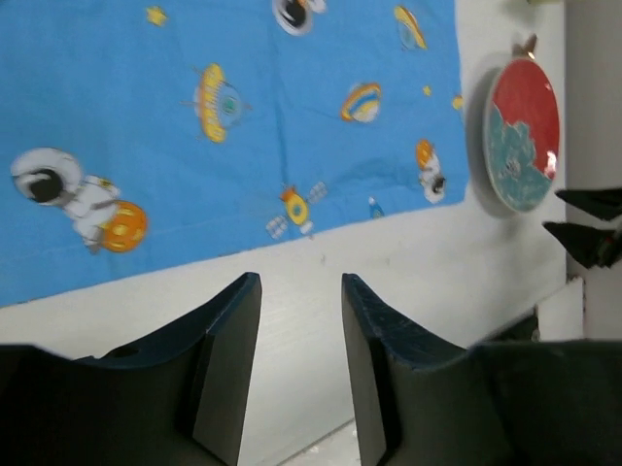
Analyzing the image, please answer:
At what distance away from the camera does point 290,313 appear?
35.2 centimetres

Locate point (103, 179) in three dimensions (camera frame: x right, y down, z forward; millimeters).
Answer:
(-141, -40, 253)

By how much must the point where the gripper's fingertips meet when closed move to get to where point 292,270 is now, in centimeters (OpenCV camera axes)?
(-1.4, 1.3, 20.0)

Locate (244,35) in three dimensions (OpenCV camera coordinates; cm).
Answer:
(-5.5, -16.1, 29.9)

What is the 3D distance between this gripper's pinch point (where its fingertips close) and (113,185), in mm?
177

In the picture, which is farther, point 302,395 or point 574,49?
point 574,49

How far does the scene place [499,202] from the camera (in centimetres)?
55.1

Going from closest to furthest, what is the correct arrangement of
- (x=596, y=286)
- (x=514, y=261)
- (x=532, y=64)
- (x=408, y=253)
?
(x=408, y=253), (x=532, y=64), (x=514, y=261), (x=596, y=286)

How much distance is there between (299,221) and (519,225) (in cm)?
41.5

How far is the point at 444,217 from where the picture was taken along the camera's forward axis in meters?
0.477

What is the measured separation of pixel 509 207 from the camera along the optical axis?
1.750 ft

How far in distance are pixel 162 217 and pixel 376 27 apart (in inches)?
11.15

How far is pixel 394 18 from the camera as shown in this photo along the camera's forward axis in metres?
0.394

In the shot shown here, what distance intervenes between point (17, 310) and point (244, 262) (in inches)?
6.10

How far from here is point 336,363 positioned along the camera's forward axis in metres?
0.391

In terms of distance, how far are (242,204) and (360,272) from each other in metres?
0.151

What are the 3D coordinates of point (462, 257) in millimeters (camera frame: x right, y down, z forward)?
(198, 26, 507)

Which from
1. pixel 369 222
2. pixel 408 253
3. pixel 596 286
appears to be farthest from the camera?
pixel 596 286

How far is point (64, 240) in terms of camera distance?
244mm

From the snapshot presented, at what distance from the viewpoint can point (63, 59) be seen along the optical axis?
0.235 metres

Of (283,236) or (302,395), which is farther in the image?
(302,395)

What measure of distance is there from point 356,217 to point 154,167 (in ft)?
0.653

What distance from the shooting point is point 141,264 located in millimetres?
273

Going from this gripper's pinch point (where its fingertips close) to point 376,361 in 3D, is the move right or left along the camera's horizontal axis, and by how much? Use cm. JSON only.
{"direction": "right", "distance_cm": 1.7}

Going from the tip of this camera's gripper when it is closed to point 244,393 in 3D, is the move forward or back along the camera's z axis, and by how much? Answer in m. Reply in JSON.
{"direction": "back", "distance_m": 0.034}

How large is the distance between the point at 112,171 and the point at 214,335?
0.711 feet

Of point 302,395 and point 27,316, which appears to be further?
point 302,395
